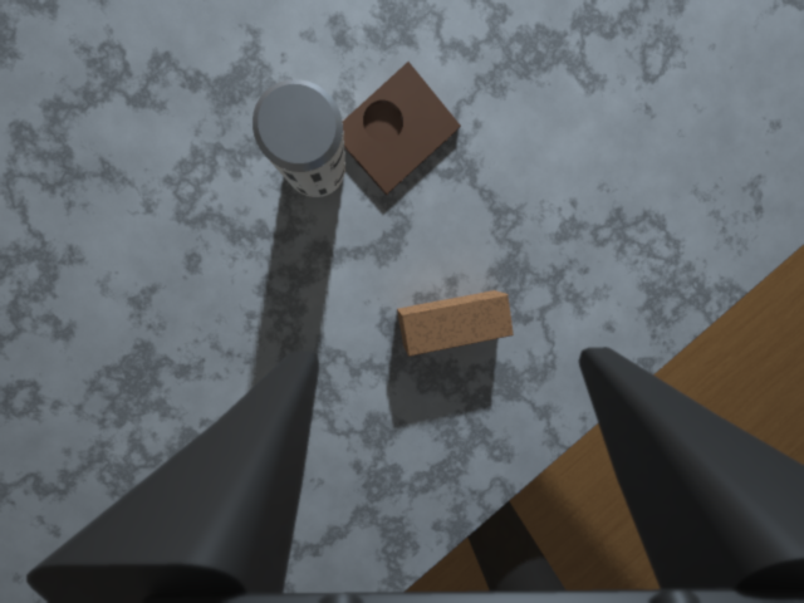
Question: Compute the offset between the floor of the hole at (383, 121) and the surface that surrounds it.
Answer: 0.8 centimeters

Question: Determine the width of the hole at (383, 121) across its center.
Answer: 3.6 centimeters

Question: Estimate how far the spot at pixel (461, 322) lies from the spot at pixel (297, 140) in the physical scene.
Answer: 20.3 centimeters

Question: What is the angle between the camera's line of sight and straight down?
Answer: 9°

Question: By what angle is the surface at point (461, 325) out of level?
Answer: 0°

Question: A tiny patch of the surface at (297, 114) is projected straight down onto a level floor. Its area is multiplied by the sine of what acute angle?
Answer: 90°

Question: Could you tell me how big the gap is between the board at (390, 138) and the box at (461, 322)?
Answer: 10.5 centimeters

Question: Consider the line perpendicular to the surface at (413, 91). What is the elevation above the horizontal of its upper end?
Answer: 90°

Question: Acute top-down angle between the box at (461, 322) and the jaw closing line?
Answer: 9°

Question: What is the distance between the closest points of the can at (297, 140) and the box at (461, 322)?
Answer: 12.1 centimeters

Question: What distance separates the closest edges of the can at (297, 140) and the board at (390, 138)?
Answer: 0.4 centimeters

